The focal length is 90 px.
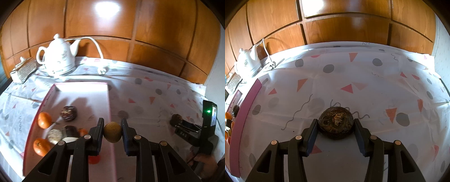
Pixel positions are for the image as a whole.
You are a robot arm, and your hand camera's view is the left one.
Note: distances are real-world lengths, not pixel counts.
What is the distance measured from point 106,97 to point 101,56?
0.182m

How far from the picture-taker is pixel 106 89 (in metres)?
0.276

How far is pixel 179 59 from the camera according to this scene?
408 millimetres

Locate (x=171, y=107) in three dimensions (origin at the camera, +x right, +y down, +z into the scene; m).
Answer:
(0.231, 0.060, 0.276)

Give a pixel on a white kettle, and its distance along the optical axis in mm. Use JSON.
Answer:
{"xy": [60, 58], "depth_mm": 295}

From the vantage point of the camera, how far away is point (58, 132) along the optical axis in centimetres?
13.5

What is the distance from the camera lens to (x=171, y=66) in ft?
1.466

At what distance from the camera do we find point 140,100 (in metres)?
0.281

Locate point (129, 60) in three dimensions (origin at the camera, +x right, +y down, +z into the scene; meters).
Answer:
(0.097, -0.178, 0.464)

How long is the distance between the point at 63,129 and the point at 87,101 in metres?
0.118

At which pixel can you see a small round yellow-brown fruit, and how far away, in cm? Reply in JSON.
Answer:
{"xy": [112, 133], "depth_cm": 9.2}

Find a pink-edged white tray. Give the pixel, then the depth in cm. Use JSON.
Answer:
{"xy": [99, 99], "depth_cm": 25.3}

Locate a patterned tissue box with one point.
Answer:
(23,69)

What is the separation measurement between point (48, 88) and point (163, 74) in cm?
59.3

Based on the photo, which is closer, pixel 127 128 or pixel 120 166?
pixel 127 128

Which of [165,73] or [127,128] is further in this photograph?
[165,73]

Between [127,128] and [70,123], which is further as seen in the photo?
[70,123]

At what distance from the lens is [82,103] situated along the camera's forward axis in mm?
233

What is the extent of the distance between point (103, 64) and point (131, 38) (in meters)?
0.208

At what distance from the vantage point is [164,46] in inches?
15.07

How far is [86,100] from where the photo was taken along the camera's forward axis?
244 millimetres
